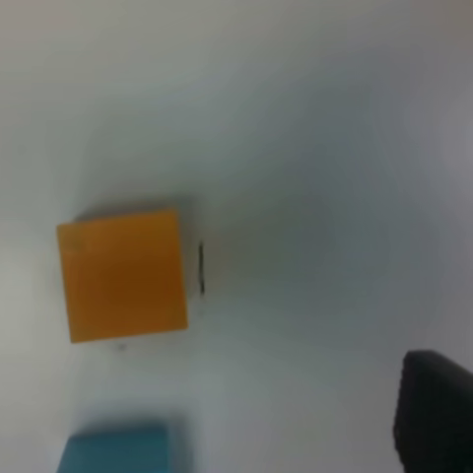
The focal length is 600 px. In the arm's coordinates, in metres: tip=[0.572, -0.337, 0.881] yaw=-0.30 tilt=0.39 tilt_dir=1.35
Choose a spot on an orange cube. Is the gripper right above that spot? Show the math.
Orange cube: pixel (125, 275)
Where the gripper would land: (167, 326)
Gap right in the picture: about -0.014 m
Gap up in the picture: about 0.017 m
Picture right, in the arm's axes = (cos(yaw), sin(yaw)) = (cos(-0.30), sin(-0.30)) = (0.955, -0.296)
Picture up, in the arm's axes = (-sin(yaw), cos(yaw)) = (0.296, 0.955)
Move = gap right * picture right + gap up * picture up = -0.014 * (0.955, -0.296) + 0.017 * (0.296, 0.955) = (-0.008, 0.020) m
New position = tip + move = (0.572, -0.337) + (-0.008, 0.020) = (0.564, -0.317) m
Length of the move = sqrt((-0.008)^2 + 0.020^2) = 0.022 m
Lined up (within 0.02 m)? 0.022 >= 0.02, so no
